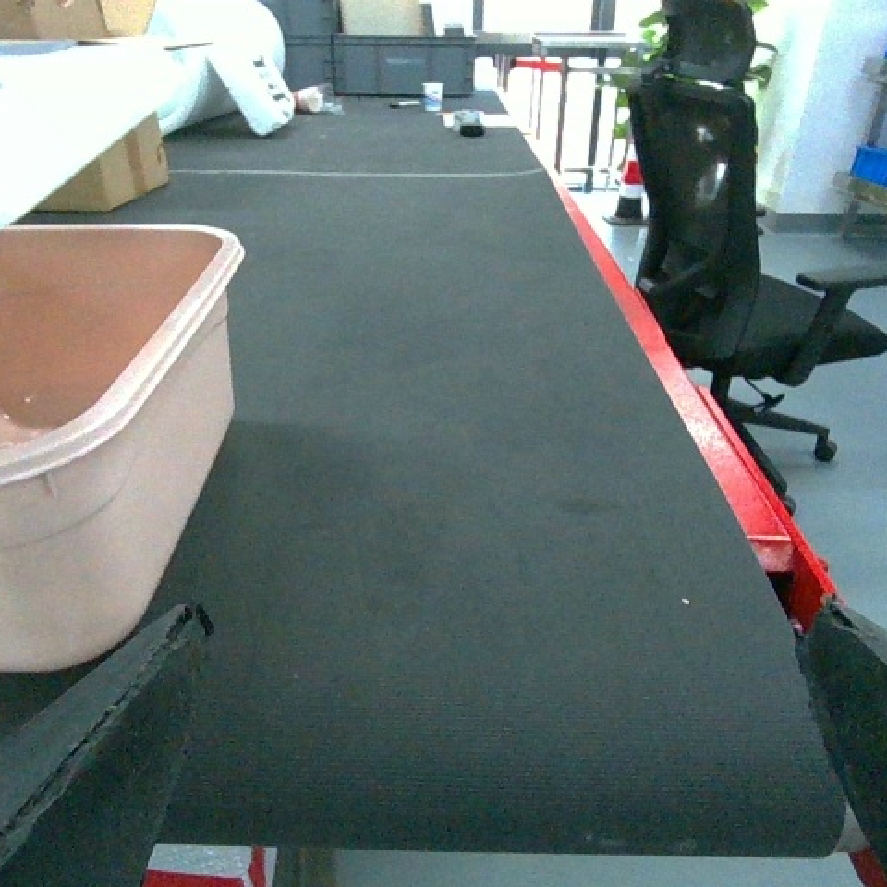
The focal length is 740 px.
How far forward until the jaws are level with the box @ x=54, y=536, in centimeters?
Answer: 17.0cm
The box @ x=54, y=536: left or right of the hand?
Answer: left
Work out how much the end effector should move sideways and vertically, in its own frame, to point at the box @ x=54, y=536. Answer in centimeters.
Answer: left 16.9cm, down 11.1cm
